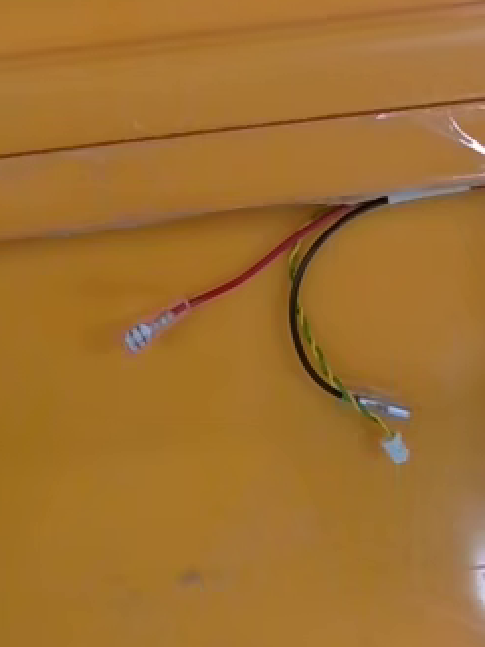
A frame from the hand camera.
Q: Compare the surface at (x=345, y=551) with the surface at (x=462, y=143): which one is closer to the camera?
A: The surface at (x=462, y=143) is nearer the lens.
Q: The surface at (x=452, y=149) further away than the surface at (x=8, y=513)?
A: no
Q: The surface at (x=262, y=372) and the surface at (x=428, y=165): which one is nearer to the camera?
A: Closer: the surface at (x=428, y=165)
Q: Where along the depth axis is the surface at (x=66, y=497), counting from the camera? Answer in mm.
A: Somewhere near 238 mm.
